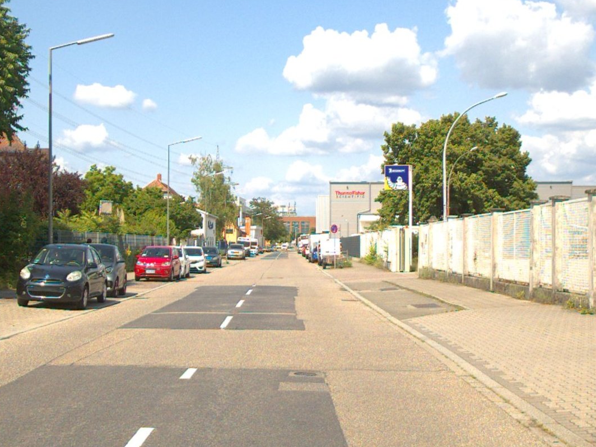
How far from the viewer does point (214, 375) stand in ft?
35.0

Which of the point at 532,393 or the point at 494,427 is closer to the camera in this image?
the point at 494,427

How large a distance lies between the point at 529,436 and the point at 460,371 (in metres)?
3.73

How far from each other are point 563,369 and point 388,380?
2140 millimetres

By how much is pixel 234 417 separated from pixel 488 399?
8.87 feet

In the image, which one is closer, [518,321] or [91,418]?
[91,418]

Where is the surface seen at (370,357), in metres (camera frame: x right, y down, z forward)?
(0.99, 1.74, 12.36)

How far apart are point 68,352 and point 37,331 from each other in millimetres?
3364

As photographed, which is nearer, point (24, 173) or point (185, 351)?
point (185, 351)

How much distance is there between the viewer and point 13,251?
1268 inches

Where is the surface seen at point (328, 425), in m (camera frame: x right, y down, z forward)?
(0.26, 1.62, 7.58)

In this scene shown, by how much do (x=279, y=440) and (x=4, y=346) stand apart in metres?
7.76

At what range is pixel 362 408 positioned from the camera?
8596 millimetres

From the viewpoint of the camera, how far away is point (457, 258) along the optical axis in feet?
110

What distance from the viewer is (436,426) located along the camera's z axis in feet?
25.4

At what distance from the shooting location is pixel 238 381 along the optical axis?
10.2 meters

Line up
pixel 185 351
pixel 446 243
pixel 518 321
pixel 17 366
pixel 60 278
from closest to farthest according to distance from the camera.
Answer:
pixel 17 366
pixel 185 351
pixel 518 321
pixel 60 278
pixel 446 243

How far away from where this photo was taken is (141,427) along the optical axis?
7583mm

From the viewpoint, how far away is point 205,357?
12120 mm

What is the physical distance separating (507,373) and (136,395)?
4.42 metres

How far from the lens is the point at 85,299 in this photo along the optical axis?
73.0 feet

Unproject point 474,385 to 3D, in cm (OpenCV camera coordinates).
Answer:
(195, 171, 1005)

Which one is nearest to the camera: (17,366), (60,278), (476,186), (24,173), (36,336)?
(17,366)
